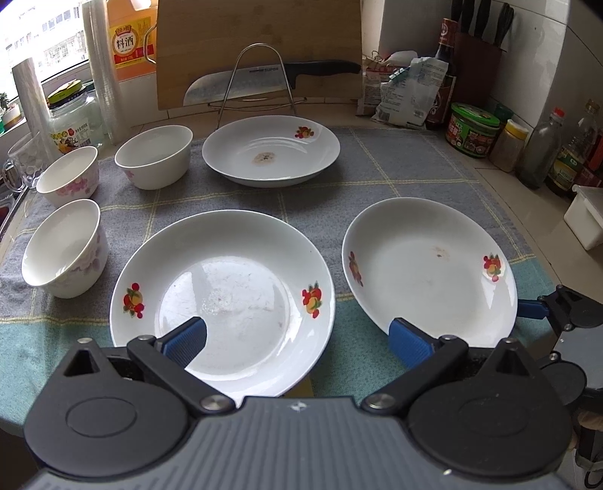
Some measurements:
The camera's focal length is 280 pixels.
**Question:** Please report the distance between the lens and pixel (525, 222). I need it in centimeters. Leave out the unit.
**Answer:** 33

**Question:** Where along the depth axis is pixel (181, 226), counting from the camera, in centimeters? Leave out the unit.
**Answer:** 25

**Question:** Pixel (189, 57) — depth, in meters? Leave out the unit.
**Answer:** 0.35

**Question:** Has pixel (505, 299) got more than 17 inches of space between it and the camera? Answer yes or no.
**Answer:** no

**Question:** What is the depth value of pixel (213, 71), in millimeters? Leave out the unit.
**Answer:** 370

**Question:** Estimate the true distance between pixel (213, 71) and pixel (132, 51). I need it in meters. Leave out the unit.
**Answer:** 0.19

